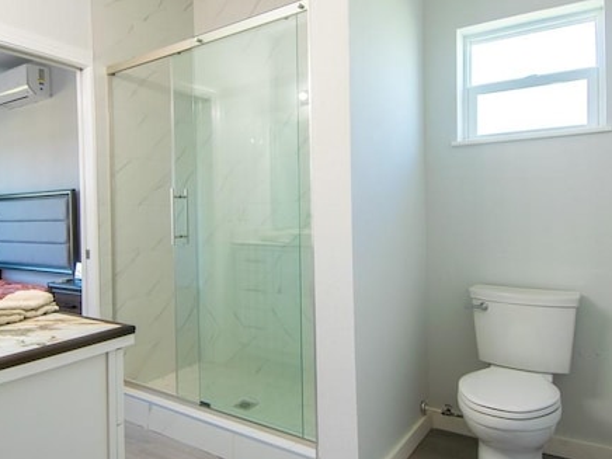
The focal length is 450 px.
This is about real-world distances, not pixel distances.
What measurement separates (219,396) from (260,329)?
0.41 metres

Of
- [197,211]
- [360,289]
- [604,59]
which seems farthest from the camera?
[197,211]

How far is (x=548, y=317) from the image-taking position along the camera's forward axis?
203 centimetres

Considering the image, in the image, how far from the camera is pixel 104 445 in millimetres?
1053

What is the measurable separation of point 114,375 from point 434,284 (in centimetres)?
178

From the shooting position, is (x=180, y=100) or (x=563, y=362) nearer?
(x=563, y=362)

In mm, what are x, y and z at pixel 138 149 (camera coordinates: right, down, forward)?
(-1069, -509, 2771)

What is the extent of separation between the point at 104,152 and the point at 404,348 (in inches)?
78.2

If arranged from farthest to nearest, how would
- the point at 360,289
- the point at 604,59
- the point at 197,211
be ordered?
the point at 197,211 → the point at 604,59 → the point at 360,289

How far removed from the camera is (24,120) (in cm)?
412

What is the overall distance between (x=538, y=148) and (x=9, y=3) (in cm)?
263

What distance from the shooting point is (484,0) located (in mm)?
2280

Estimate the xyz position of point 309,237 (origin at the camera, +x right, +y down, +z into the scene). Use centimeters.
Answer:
(1, 4, 219)

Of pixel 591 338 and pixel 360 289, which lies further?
pixel 591 338

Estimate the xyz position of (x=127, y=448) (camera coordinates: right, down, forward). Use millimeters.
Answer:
(-873, 1062, 2142)

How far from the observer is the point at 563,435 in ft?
7.23

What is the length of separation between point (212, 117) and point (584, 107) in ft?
6.13

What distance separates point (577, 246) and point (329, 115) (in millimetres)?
1294

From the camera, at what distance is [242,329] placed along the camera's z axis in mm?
2593

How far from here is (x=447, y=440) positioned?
2.33m

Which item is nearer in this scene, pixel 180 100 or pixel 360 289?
pixel 360 289

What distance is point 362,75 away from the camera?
1761 mm

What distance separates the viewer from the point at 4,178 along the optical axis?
4306 millimetres
